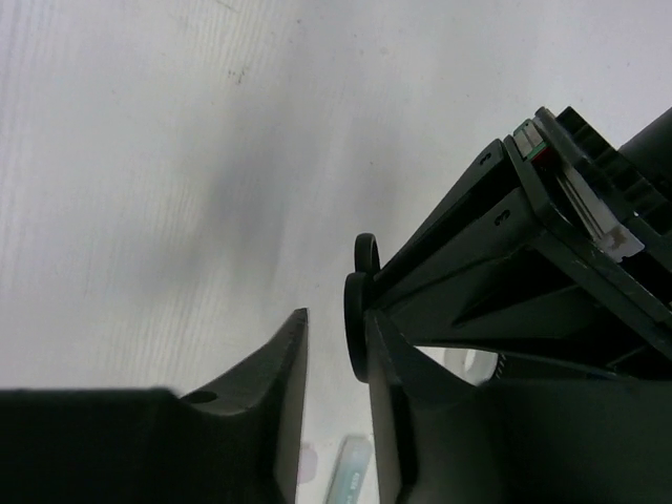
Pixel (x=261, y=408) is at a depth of 64 mm.
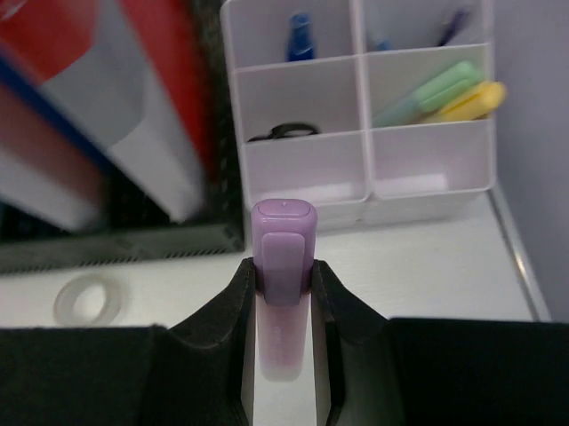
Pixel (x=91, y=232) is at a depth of 249 mm.
